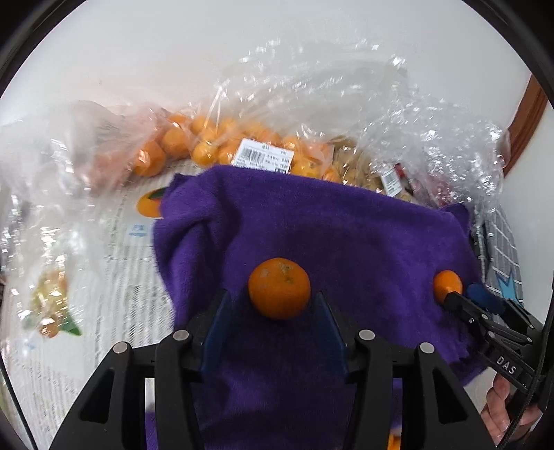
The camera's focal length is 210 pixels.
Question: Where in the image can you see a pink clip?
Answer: Not in the image

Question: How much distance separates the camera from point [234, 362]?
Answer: 12.3 cm

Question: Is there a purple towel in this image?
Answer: Yes

